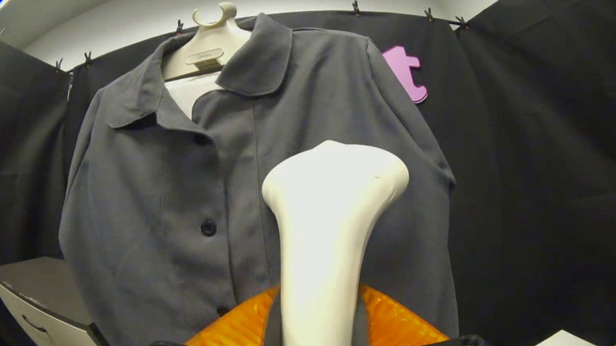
**Question:** Is distance camera to the spot at (354, 82) smaller than 50 centimeters? Write 1 for yes and 0 for no.
**Answer:** 1

**Question:** Of the two, the spot at (276, 17) and the spot at (433, 187), which one is farther back?
**Answer:** the spot at (276, 17)

**Question:** what depth is the spot at (137, 68) at
**Answer:** 27.3 centimeters

**Question:** Find the depth of the spot at (531, 106).
**Answer:** 71.0 centimeters

**Question:** Not the pixel distance, the real one: how far is the spot at (276, 17) from the spot at (531, 106)?
**Answer:** 116.2 centimeters

**Question:** If I'm looking through this camera, how far away is the spot at (300, 108)?
**Answer:** 25.5 centimeters

**Question:** how far the spot at (211, 67) from the spot at (137, 68)
**Answer:** 12.1 centimeters

**Question:** If I'm looking through this camera, how far away is the spot at (211, 67)?
**Answer:** 27.0 centimeters

